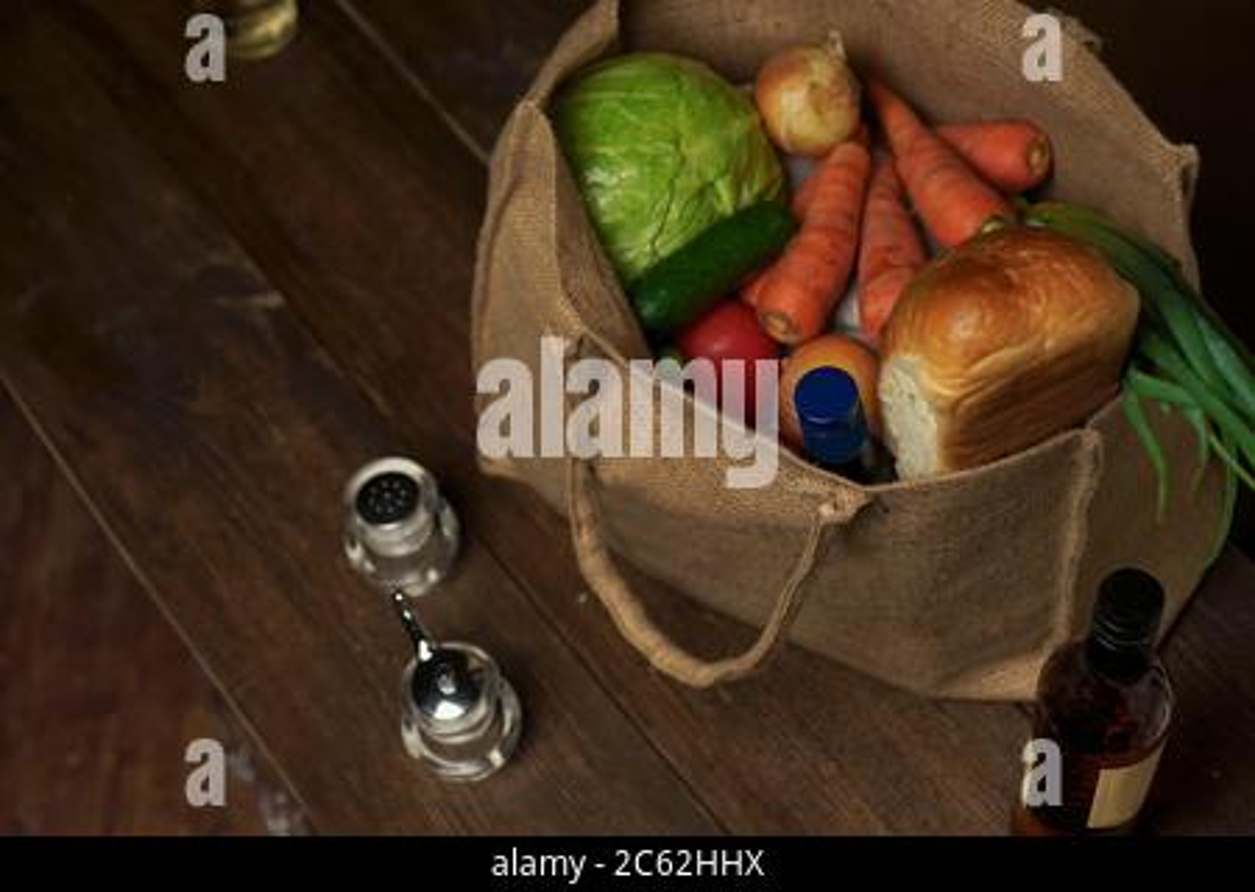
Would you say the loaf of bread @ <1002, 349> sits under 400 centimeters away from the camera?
yes
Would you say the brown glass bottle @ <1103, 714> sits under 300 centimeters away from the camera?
yes
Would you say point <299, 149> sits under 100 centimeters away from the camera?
no
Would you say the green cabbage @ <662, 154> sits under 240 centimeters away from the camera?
yes
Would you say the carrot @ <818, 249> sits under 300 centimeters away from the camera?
yes
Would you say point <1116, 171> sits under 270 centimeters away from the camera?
yes
